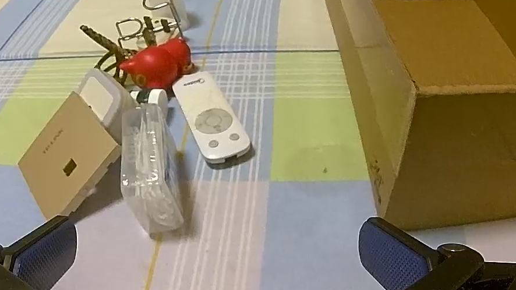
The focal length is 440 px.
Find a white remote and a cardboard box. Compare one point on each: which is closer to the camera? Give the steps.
White remote: at (219, 135), depth ≈ 36.1 cm
Cardboard box: at (501, 95), depth ≈ 19.7 cm
Comparison: 19.7 < 36.1
Answer: cardboard box
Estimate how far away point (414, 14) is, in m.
0.49
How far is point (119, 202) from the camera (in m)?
0.34
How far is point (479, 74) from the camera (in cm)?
39.7
